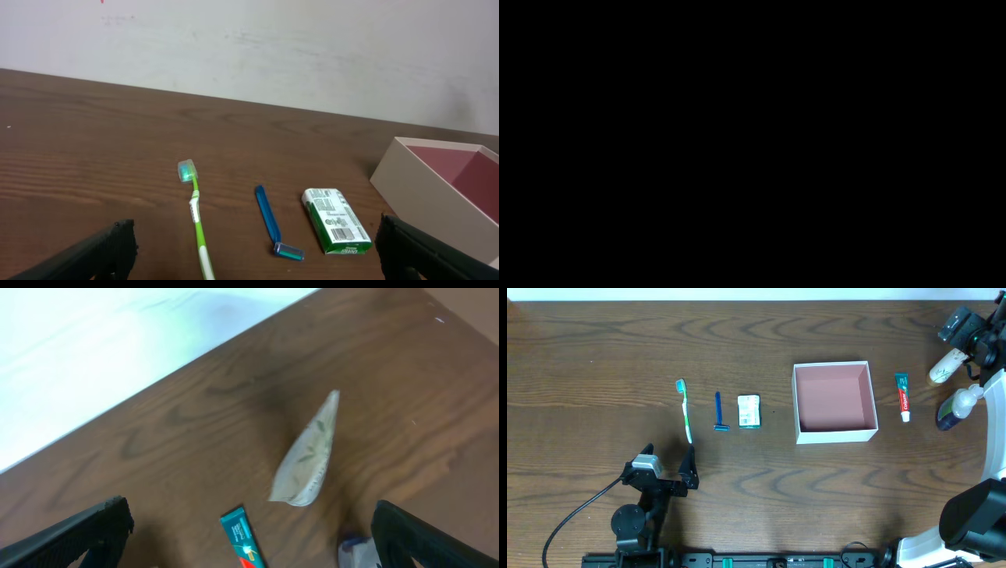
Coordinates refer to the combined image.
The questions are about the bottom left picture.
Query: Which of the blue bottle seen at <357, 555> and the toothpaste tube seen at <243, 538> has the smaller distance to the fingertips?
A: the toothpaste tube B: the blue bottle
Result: B
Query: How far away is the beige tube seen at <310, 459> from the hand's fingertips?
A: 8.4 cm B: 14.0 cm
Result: A
